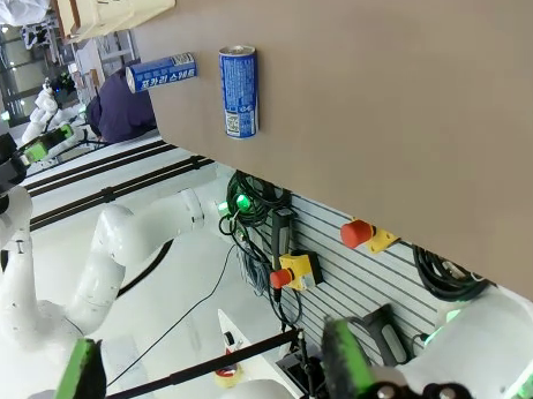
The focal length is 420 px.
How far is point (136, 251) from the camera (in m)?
1.015
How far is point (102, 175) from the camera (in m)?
1.729
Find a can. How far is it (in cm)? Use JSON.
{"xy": [239, 78], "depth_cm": 56.5}
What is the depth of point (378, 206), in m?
0.446
